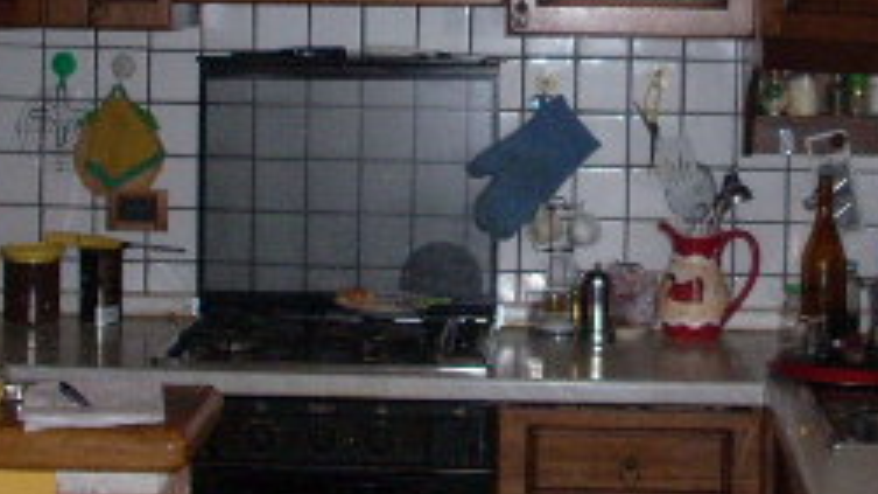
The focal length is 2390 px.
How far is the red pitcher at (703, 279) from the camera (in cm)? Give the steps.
Edge pixels: (709, 229), (709, 338)
Actual size ≈ 20.1 cm
Size in pixels = 338 - 229 = 109 px
Depth = focal length × actual size / size in pixels = 2390 × 20.1 / 109 = 440.7 cm
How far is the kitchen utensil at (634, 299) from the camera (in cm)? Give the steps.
Edge pixels: (633, 261), (633, 328)
Actual size ≈ 12.5 cm
Size in pixels = 328 - 261 = 67 px
Depth = focal length × actual size / size in pixels = 2390 × 12.5 / 67 = 445.9 cm
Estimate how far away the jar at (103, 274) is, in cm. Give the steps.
Edge pixels: (100, 234), (100, 325)
Actual size ≈ 17.2 cm
Size in pixels = 325 - 234 = 91 px
Depth = focal length × actual size / size in pixels = 2390 × 17.2 / 91 = 451.7 cm
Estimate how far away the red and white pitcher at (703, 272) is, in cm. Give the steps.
Edge pixels: (709, 229), (709, 338)
Actual size ≈ 20.1 cm
Size in pixels = 338 - 229 = 109 px
Depth = focal length × actual size / size in pixels = 2390 × 20.1 / 109 = 440.7 cm
